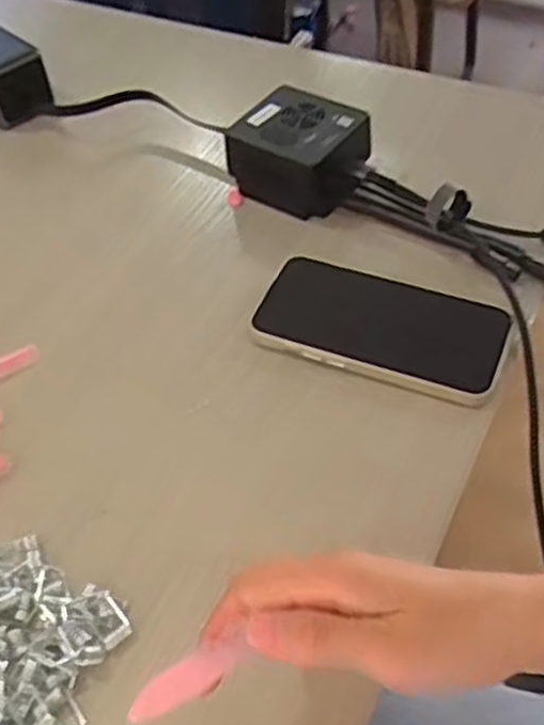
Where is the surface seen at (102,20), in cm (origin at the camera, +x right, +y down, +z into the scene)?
(-15.8, -31.9, 73.6)

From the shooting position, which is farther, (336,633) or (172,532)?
(172,532)

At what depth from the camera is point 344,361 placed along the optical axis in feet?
1.453

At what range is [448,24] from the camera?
187.4cm

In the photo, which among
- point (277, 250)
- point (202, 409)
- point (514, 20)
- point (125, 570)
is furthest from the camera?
point (514, 20)

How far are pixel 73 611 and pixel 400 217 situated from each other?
319 millimetres

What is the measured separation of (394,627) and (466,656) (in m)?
0.028

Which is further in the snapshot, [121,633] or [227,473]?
[227,473]

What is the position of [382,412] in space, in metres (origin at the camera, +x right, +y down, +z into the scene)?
(0.062, 0.028, 0.439)

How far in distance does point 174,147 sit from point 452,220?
223 millimetres

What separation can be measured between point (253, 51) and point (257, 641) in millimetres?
565

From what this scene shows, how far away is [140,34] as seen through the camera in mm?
731

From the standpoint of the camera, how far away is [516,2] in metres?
2.254

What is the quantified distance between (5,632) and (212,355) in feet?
0.595

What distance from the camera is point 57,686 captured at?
34.3 cm

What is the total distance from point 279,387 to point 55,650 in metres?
0.178

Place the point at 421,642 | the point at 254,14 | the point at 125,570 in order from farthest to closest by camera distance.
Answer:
the point at 254,14
the point at 125,570
the point at 421,642

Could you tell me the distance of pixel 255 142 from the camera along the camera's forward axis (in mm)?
520

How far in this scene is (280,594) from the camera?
29.2cm

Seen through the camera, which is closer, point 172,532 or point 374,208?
point 172,532

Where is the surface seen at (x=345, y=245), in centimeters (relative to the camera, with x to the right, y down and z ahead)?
(4.8, -7.7, 51.1)

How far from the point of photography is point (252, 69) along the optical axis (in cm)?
72.3

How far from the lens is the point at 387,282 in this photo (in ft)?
1.586
